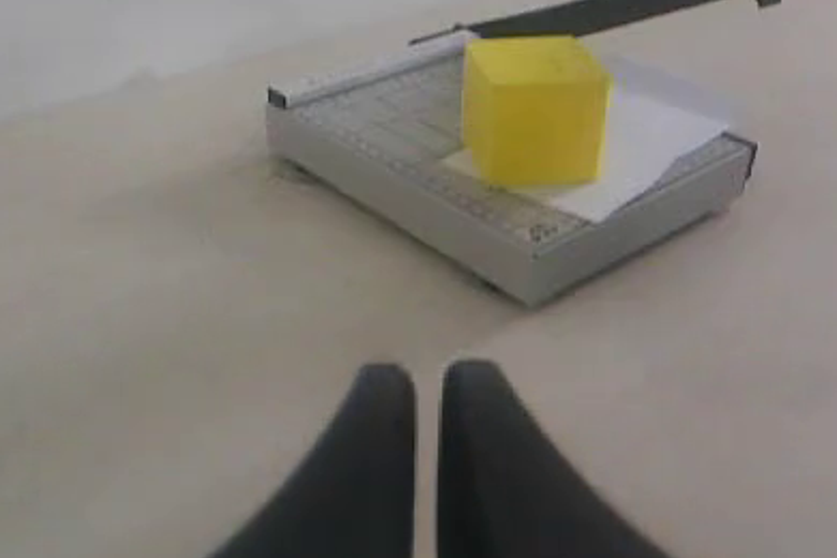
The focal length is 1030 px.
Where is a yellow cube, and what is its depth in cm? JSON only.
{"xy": [535, 93], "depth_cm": 51.0}
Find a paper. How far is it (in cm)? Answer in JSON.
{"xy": [659, 116], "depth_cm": 61.1}
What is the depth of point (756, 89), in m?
0.751
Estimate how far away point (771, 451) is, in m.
0.426
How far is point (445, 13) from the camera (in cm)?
86.4
